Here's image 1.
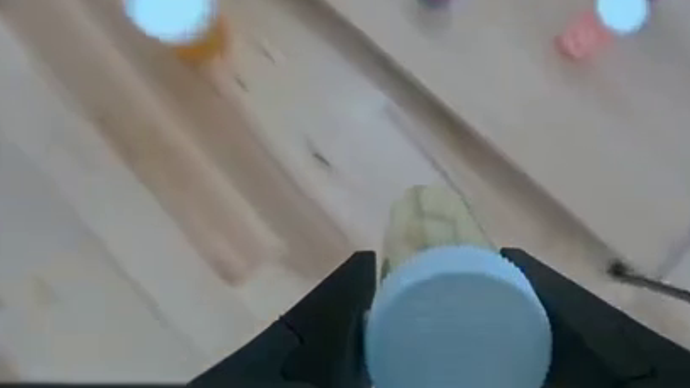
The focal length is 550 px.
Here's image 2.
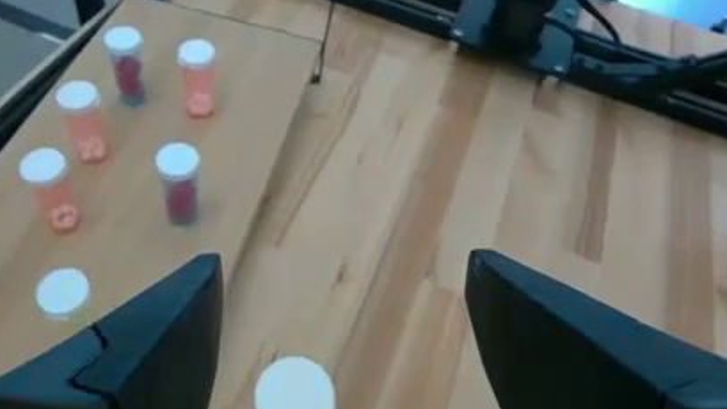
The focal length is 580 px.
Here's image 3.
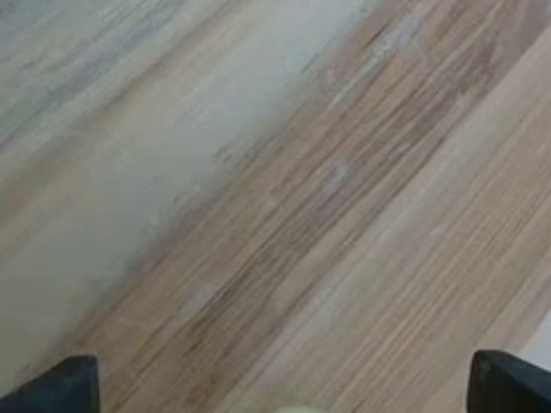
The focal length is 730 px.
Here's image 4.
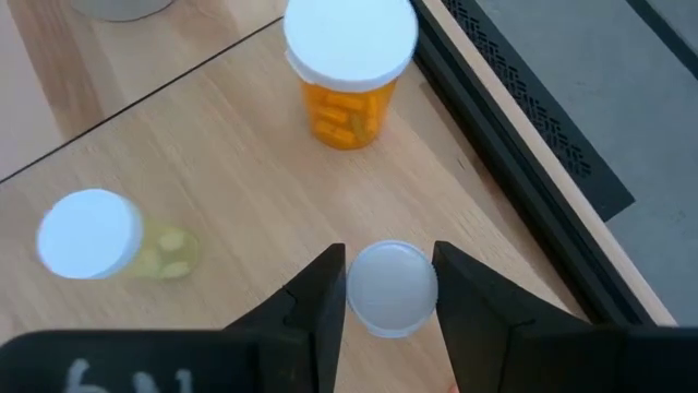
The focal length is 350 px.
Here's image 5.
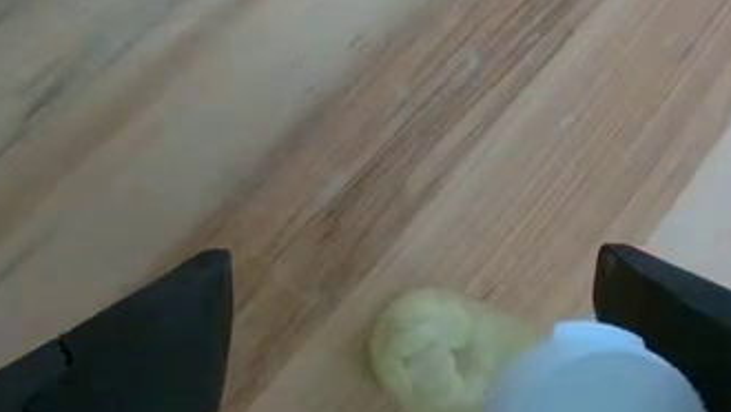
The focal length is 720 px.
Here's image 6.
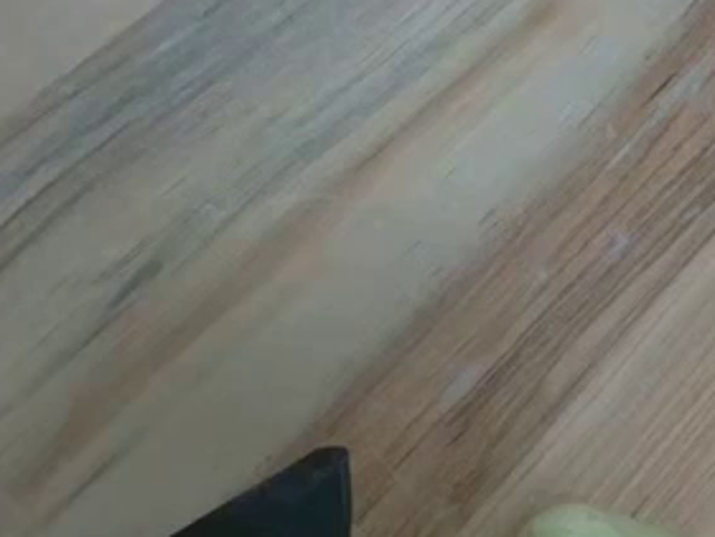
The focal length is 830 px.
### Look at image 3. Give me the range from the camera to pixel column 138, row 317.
12.4 cm.

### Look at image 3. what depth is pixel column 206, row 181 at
13.3 cm.

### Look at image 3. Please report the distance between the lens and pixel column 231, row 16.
14.0 cm.

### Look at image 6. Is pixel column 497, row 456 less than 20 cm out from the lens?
Yes.

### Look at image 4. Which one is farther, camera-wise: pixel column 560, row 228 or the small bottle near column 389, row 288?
Pixel column 560, row 228.

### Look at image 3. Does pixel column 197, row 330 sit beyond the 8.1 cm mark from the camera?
Yes.

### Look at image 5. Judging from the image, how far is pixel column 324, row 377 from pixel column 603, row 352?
7.0 cm.

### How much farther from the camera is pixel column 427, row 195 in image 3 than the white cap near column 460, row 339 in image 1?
7.6 cm.

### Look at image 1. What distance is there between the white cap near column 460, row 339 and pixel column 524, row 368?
1.1 cm.

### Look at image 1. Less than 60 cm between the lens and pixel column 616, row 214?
Yes.

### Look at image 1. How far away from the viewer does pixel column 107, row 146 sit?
37.7 cm.

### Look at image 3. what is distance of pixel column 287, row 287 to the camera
13.7 cm.

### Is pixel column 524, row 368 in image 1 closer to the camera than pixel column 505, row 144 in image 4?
Yes.

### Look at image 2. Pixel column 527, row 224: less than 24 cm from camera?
No.

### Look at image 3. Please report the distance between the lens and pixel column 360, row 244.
14.5 cm.

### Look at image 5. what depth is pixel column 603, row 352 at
6.8 cm.

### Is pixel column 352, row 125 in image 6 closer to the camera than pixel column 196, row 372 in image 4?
No.

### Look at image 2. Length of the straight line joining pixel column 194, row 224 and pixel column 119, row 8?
25.6 cm.

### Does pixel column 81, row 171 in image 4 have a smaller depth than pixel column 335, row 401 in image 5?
No.

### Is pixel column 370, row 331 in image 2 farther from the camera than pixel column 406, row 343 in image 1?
Yes.

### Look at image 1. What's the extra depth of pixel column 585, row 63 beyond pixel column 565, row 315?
25.8 cm.

